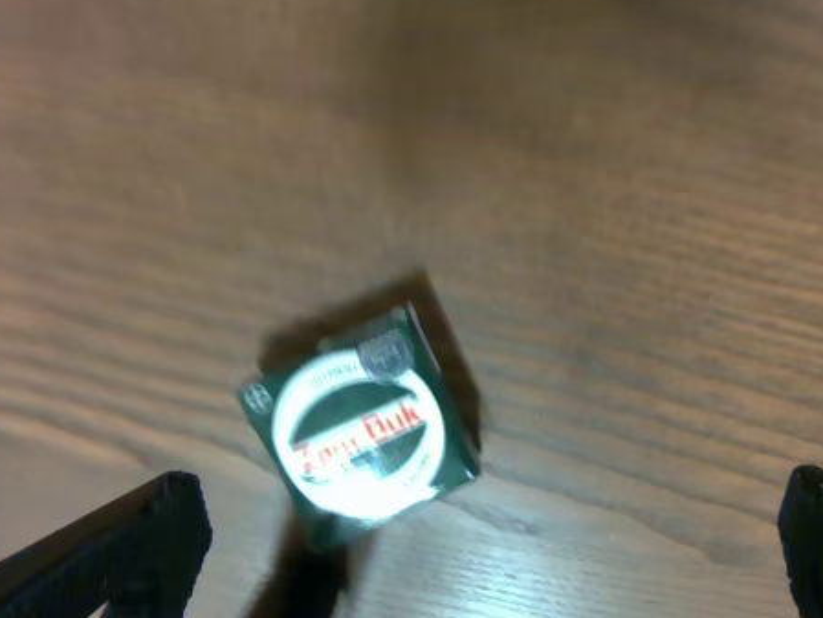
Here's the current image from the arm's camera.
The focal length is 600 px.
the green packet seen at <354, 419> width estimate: 6.1 centimeters.
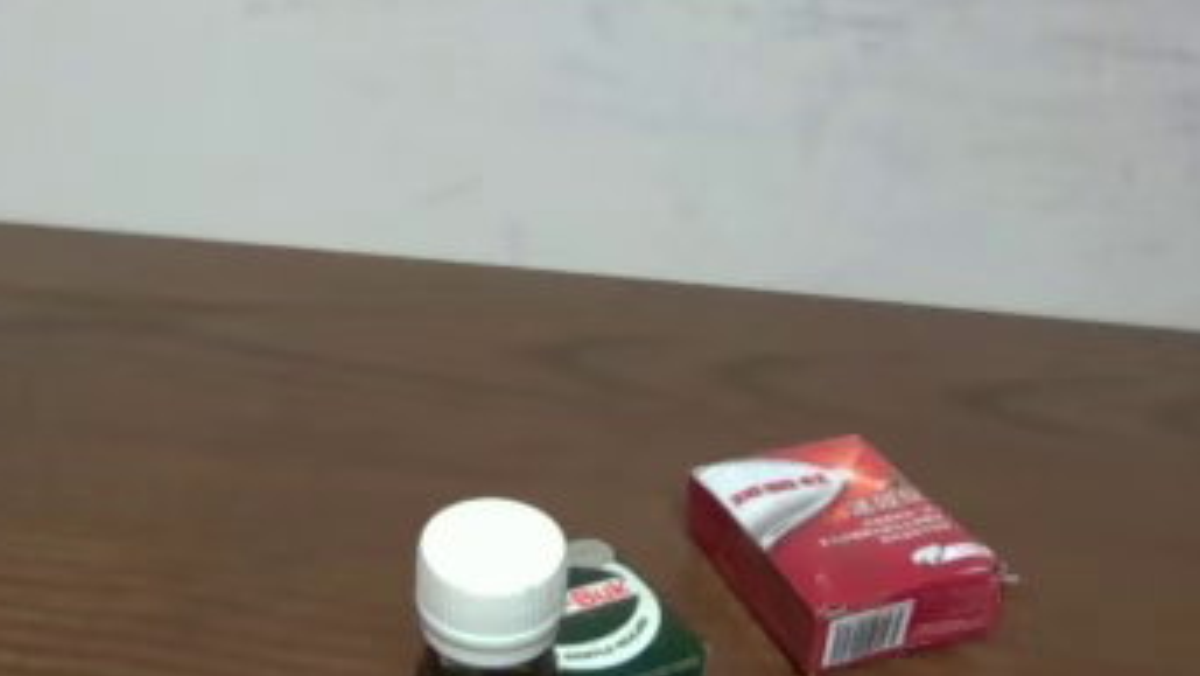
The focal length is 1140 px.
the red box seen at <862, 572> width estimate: 7.5 centimeters.
